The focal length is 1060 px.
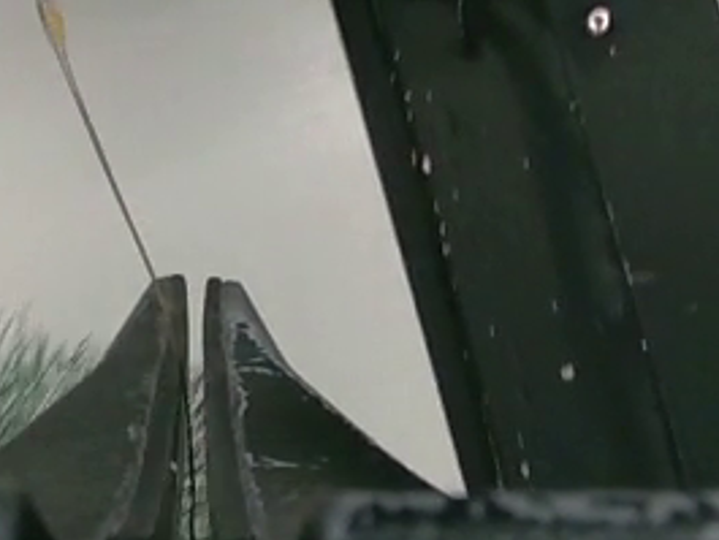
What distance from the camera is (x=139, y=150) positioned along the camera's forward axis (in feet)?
1.391

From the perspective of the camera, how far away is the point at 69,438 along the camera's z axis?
0.291ft

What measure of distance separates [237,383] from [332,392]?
0.312 metres

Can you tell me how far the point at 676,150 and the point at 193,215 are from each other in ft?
0.597

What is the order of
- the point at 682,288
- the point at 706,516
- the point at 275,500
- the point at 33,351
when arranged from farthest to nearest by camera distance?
1. the point at 33,351
2. the point at 682,288
3. the point at 275,500
4. the point at 706,516

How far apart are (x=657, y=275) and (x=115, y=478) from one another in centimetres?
34.0

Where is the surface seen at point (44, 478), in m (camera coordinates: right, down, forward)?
(-0.024, 0.016, 0.079)

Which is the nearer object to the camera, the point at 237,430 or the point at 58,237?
the point at 237,430

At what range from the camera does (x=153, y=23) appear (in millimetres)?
425

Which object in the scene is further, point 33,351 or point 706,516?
point 33,351

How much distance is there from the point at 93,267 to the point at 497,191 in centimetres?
16.2

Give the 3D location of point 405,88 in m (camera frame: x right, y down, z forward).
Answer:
(0.017, -0.070, 0.411)

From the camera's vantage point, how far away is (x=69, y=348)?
0.424m

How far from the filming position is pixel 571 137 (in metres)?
0.402

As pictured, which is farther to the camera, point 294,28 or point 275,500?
point 294,28

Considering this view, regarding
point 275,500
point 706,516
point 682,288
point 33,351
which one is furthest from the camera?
point 33,351

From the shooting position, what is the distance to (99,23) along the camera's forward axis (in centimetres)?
42.8

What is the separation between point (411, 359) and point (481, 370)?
0.026 m

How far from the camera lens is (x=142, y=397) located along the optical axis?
0.323 feet

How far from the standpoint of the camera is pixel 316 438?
0.299ft

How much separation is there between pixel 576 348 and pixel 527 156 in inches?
2.84

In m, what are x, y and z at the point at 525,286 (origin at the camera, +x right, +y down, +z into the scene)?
(0.059, 0.005, 0.403)

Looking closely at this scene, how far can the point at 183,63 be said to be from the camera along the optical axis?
42.3cm
